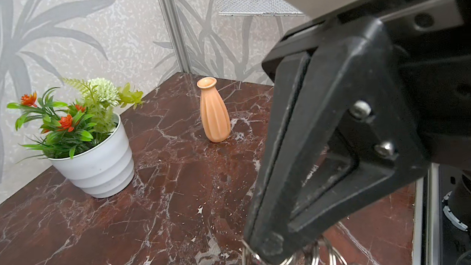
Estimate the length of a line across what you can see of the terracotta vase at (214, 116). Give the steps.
Actual size ≈ 13.0 cm
Opposite edges: (203, 78), (221, 141)
Size in the image = √((221 − 203)² + (141 − 78)²) = 66 px
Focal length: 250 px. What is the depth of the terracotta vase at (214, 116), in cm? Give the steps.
Depth = focal length × actual size / size in the image = 250 × 13.0 / 66 = 49.2 cm
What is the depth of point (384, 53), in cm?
8.8
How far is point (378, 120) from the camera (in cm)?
9.4
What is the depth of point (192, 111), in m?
0.67
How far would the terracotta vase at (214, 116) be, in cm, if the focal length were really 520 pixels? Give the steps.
Depth = focal length × actual size / size in the image = 520 × 13.0 / 66 = 102.4 cm
